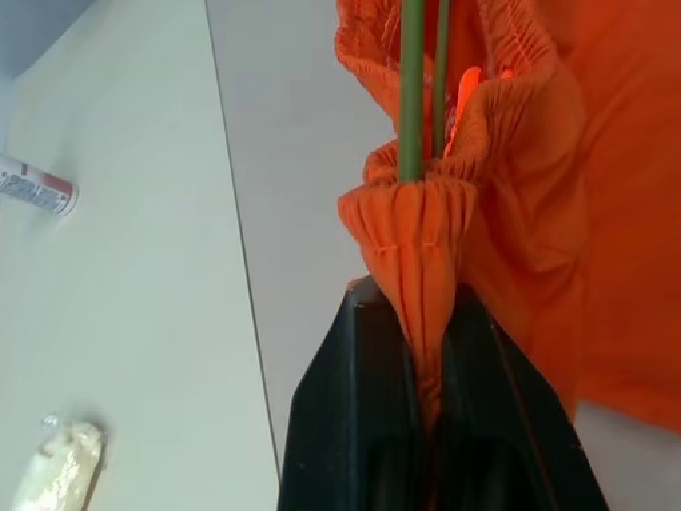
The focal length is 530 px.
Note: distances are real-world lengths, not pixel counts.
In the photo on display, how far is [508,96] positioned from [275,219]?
29.2 cm

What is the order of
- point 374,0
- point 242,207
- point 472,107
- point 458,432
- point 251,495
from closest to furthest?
point 458,432
point 472,107
point 374,0
point 251,495
point 242,207

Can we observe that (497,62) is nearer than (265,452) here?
Yes

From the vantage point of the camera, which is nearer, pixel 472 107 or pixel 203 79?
pixel 472 107

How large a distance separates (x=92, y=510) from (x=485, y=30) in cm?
41.9

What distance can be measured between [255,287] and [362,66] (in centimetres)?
27.7

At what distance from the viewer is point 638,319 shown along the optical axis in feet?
0.713

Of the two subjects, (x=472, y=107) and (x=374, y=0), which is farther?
(x=374, y=0)

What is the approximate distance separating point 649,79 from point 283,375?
25.8 centimetres

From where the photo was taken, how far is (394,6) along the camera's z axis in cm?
11.9

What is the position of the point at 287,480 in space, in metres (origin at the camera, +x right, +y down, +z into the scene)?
(-0.006, 0.026, 0.060)

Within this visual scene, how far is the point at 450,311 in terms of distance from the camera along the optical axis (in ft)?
0.234

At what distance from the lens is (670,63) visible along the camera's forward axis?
0.245m

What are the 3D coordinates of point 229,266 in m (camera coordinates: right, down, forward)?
(-0.082, 0.008, 0.391)

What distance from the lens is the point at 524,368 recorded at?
0.218ft

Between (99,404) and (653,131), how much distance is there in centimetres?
42.5

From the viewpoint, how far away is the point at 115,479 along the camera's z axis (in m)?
0.384

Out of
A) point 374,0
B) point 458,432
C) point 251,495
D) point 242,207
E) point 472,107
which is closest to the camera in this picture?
point 458,432

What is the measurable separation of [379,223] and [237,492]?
29.9cm

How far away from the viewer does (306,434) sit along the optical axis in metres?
0.062

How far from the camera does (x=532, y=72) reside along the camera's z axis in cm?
10.5

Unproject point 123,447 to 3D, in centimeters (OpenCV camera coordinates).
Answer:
(-16.1, 14.3, 39.1)

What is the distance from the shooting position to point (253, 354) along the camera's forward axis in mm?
351
